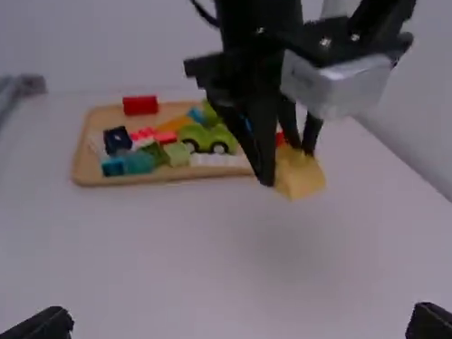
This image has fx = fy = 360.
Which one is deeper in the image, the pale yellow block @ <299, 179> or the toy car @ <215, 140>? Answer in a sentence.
In this photo, of the toy car @ <215, 140> and the pale yellow block @ <299, 179>, the more distant one is the toy car.
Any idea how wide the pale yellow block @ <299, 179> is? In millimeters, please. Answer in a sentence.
Measured across, the pale yellow block @ <299, 179> comes to 37mm.
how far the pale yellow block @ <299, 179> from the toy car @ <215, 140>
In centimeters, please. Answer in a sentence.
Taking depth into account, the pale yellow block @ <299, 179> and the toy car @ <215, 140> are 32.2cm apart.
